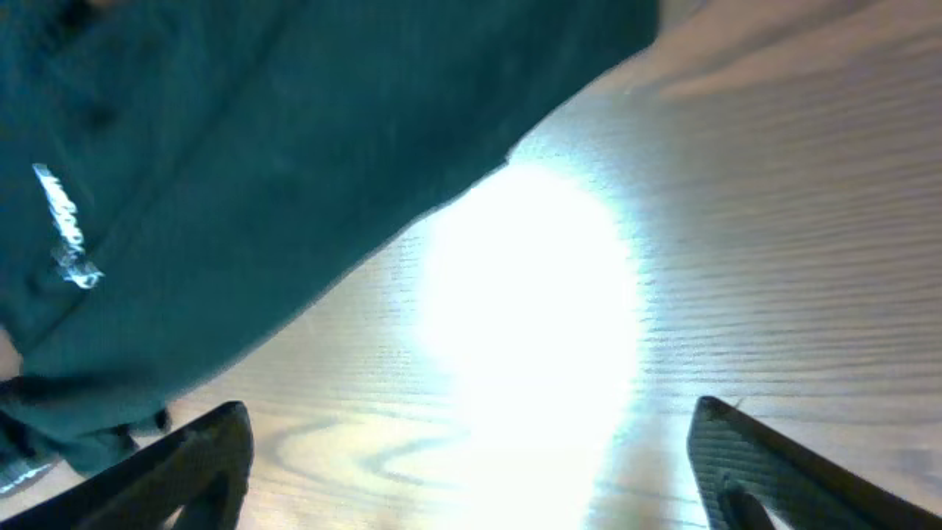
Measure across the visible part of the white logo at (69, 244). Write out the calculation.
Actual size ~ 8.0 cm
Edge pixels: (37, 164), (88, 289)
Size in pixels = sqrt((88 - 37)**2 + (289 - 164)**2) = 135 px
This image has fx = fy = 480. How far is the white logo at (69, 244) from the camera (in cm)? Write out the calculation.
Distance = focal length * actual size / size in pixels = 480 * 8.0 / 135 = 28.4 cm
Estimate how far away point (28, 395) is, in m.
0.367
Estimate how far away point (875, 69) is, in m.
0.159
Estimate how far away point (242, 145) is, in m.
0.228
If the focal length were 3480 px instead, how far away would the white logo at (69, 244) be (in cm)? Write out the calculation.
Distance = focal length * actual size / size in pixels = 3480 * 8.0 / 135 = 206.2 cm
